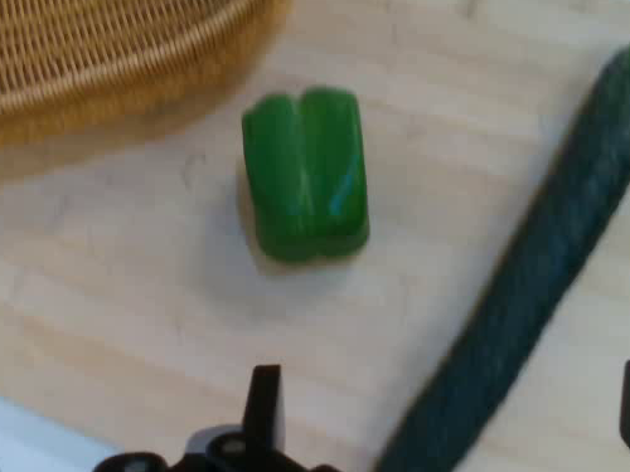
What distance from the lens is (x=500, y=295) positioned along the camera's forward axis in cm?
38.8

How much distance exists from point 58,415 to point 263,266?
0.135 metres

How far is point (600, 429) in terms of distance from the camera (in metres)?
0.380

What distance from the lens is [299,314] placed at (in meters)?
0.413

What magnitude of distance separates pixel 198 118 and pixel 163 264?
0.315 feet

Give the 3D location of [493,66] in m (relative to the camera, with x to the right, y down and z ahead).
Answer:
(0.107, -0.102, 0.464)

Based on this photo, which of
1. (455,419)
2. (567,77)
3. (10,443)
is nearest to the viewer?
(455,419)

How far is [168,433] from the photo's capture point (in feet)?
1.294

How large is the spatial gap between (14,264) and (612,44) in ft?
1.229

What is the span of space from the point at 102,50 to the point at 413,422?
0.294m

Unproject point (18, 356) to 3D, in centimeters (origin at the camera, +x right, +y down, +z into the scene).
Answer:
(-16.3, 6.7, 41.8)

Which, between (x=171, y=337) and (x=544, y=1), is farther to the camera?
(x=544, y=1)

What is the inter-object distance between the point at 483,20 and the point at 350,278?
0.616ft

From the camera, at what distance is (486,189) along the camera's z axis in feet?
1.418

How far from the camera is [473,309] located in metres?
0.404

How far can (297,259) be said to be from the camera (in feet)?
1.340

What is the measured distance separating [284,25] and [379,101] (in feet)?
0.274

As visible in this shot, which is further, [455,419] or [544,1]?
[544,1]

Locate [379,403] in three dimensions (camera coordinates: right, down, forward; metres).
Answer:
(0.033, 0.087, 0.392)

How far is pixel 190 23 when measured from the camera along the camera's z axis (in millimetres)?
485

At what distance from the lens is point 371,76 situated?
1.537ft

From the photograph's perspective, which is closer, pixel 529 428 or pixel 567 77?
pixel 529 428

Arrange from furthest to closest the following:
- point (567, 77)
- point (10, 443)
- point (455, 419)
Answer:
point (567, 77), point (10, 443), point (455, 419)
